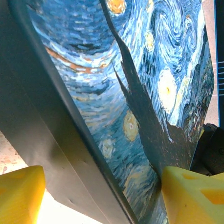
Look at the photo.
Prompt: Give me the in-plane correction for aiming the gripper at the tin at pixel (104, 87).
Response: Right 0 millimeters, then up 50 millimeters

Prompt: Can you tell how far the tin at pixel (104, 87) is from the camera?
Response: 62 millimeters

